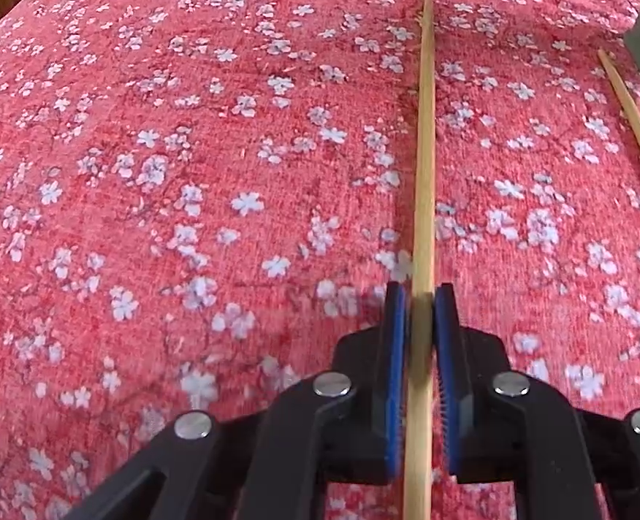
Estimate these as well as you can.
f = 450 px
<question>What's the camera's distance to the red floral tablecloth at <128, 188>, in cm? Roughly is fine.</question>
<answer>about 16 cm</answer>
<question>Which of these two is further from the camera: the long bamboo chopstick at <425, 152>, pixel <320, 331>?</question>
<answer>the long bamboo chopstick at <425, 152></answer>
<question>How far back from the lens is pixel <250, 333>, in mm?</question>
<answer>about 133 mm</answer>
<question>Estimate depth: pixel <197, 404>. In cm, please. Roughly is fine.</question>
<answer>about 12 cm</answer>
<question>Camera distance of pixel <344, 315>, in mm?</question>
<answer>about 133 mm</answer>
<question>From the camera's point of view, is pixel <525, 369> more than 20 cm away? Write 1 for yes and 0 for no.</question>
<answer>0</answer>
